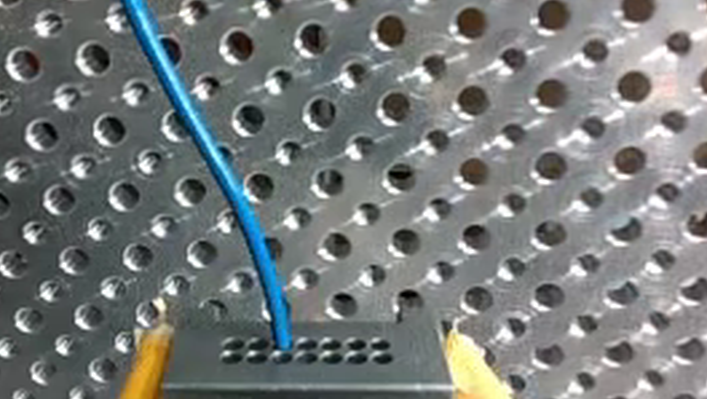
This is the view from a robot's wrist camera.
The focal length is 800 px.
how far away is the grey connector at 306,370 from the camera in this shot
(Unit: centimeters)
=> About 12.0 centimeters from the camera.
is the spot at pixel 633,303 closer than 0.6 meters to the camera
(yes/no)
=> Yes.
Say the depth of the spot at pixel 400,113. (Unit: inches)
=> The spot at pixel 400,113 sits about 8.8 inches away.
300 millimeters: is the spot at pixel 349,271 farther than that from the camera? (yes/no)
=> No.
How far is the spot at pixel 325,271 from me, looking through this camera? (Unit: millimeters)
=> 239 millimeters or so.
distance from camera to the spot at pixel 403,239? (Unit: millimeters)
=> I'd estimate 239 millimeters.
